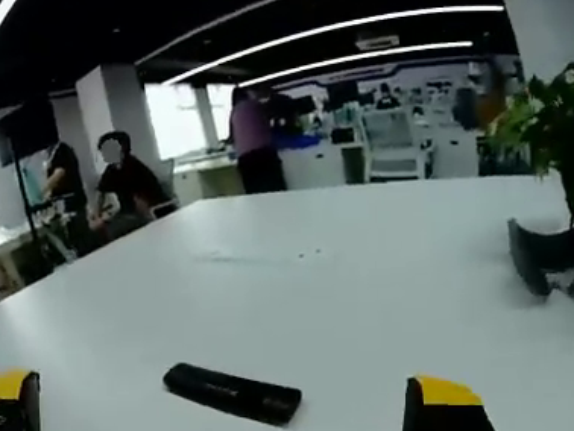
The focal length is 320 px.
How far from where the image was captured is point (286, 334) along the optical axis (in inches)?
14.89

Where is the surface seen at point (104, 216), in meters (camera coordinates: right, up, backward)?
(-1.374, -0.002, -2.140)

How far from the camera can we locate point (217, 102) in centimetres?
438.6

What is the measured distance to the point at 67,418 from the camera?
237 millimetres

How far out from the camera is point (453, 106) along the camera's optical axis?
2.631 meters

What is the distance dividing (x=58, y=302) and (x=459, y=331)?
2.331 feet

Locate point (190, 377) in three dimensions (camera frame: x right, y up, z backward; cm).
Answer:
(-9.4, -17.0, -29.2)

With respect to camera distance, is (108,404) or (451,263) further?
(451,263)

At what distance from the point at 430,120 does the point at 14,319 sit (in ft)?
10.219

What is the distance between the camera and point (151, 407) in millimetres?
268

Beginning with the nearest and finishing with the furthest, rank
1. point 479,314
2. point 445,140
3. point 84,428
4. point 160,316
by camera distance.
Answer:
1. point 84,428
2. point 479,314
3. point 160,316
4. point 445,140

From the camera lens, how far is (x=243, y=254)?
660mm

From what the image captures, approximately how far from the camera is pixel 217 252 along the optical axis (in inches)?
27.21

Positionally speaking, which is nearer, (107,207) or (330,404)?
(330,404)

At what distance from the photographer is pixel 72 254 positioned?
1.849 m

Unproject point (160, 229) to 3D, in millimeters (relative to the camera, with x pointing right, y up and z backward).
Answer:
(-405, -47, -971)

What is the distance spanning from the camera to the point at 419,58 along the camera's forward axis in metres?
4.222

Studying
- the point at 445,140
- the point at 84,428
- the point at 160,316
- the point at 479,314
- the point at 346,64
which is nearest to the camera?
the point at 84,428

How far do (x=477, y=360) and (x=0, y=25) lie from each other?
9.901 ft

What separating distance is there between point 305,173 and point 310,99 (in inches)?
89.74

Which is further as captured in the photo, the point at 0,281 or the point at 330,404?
the point at 0,281

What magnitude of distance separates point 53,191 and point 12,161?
0.520 m

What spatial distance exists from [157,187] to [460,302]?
2171mm
